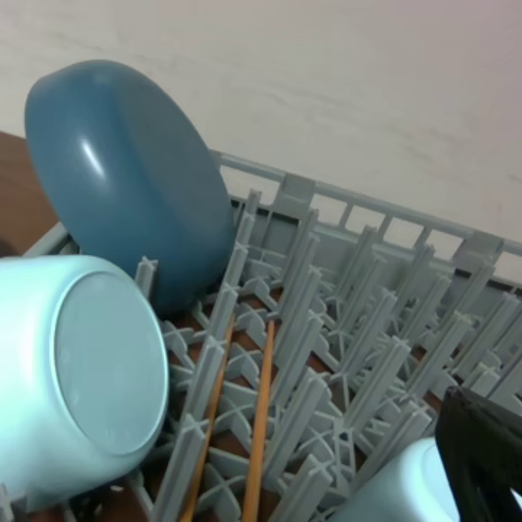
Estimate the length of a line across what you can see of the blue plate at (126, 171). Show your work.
Actual span ≈ 17.6 cm
Edge pixels: (57, 73), (206, 287)
Span in the image = √((206 − 57)² + (287 − 73)²) = 261 px
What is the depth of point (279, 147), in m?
0.581
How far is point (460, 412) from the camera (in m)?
0.081
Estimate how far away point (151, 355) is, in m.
0.235
